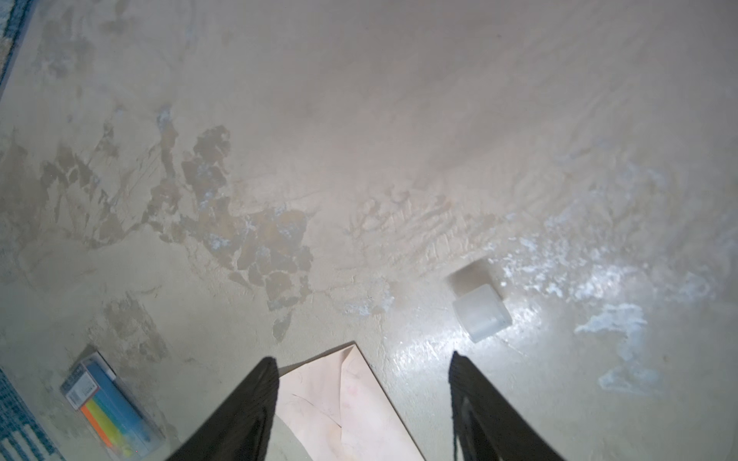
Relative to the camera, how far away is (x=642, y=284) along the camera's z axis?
14.4 centimetres

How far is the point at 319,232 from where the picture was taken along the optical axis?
194 millimetres

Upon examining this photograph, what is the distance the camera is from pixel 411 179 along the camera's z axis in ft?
0.54

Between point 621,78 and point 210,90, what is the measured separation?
0.25 meters

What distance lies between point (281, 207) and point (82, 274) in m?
0.28

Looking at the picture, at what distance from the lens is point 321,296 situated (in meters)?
0.21

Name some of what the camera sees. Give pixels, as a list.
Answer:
- small clear cap (481,315)

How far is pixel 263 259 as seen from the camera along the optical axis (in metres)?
0.21

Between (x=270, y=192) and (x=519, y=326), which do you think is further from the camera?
(x=270, y=192)

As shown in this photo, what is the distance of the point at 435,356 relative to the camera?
0.19 meters

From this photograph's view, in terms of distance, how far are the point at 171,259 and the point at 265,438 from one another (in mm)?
225

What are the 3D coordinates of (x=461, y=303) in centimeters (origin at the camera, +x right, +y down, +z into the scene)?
(6.5, 4.8, 17.5)

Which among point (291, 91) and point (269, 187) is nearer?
point (291, 91)

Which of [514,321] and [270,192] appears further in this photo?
[270,192]

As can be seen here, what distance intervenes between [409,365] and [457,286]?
7.2 cm

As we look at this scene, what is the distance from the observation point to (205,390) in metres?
0.28

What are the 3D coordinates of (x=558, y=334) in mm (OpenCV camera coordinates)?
(121, 63, 162)

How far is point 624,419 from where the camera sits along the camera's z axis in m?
0.16
